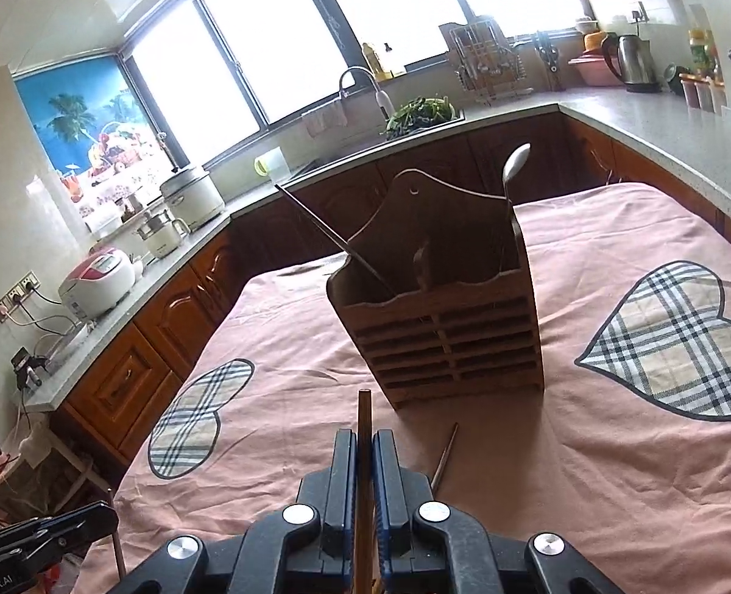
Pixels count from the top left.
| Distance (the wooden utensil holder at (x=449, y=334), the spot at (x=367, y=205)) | 1.245 meters |
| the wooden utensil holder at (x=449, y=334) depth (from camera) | 0.275 meters |
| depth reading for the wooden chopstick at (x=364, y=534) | 0.097 meters |
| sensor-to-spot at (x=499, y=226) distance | 0.277 meters |
